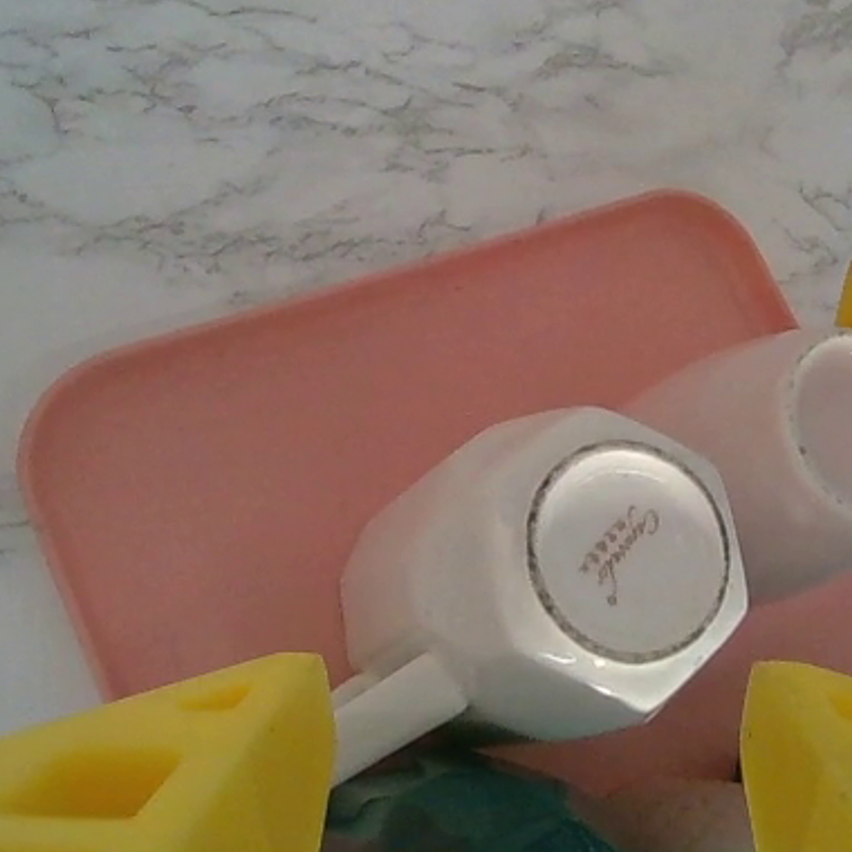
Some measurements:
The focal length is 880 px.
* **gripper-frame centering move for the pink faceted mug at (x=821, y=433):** 2.7 inches to the right / 1.4 inches down
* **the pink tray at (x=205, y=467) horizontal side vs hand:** left
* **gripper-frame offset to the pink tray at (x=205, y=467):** 4.0 inches to the left / 2.6 inches down / 5.9 inches forward
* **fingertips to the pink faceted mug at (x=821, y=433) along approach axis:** 4.8 inches
